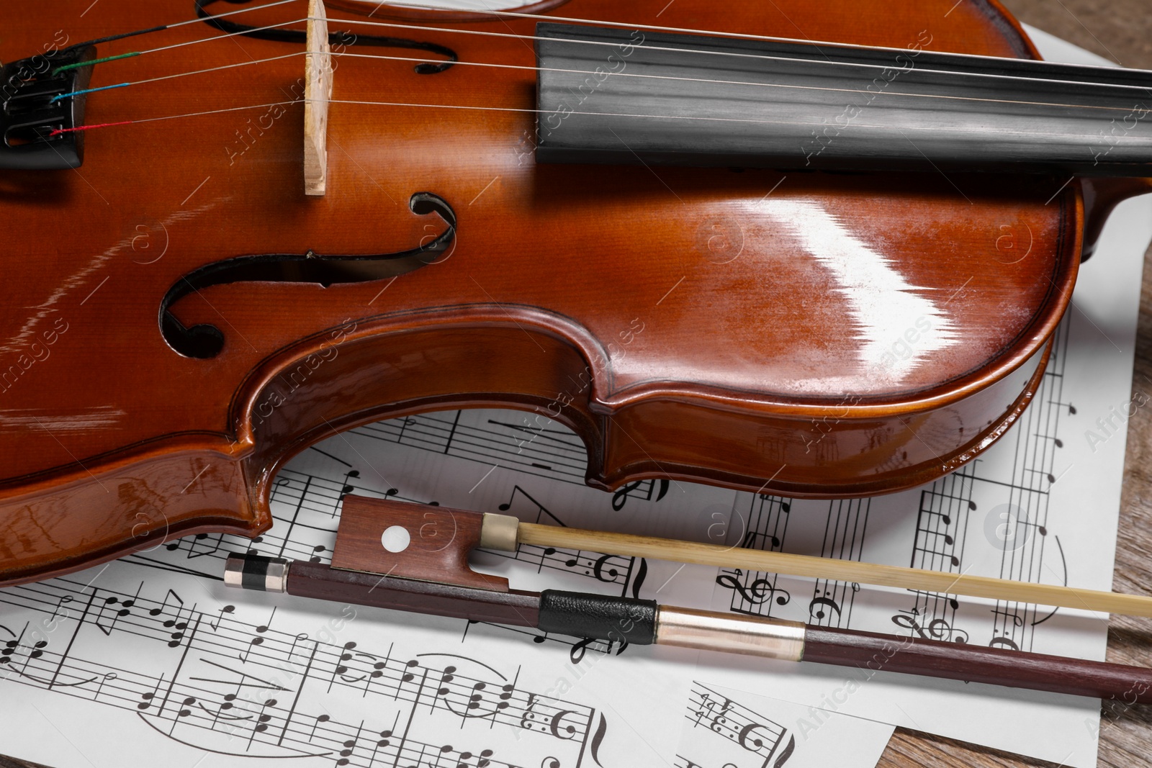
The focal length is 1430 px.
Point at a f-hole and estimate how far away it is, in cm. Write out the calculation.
Location: (299, 273)
Edge pixels: (160, 322), (455, 224)
Size in the image = sqrt((455 - 160)**2 + (322 - 224)**2) = 311 px
True size ~ 7.4 cm
Depth = focal length * true size / size in the image = 1430 * 7.4 / 311 = 34.0 cm
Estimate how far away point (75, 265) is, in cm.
33.3
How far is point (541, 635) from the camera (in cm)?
37.2
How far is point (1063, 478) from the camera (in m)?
0.398
